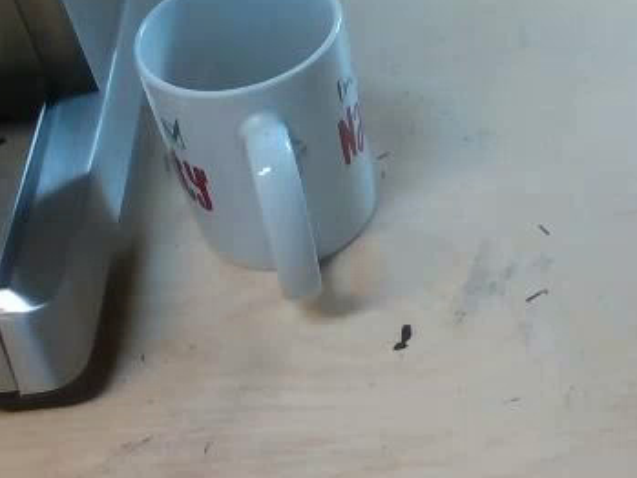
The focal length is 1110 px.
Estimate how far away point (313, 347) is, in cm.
44.0
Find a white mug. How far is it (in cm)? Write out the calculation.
Position in the image: (245, 70)
Opposite edges: (172, 154), (358, 115)
Span in the image = sqrt((358 - 172)^2 + (154 - 115)^2) = 190 px
True span: about 7.4 cm
Distance from the camera = focal length * true span / span in the image = 1110 * 7.4 / 190 = 43.2 cm
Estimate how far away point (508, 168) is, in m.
0.494
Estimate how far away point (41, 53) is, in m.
0.467
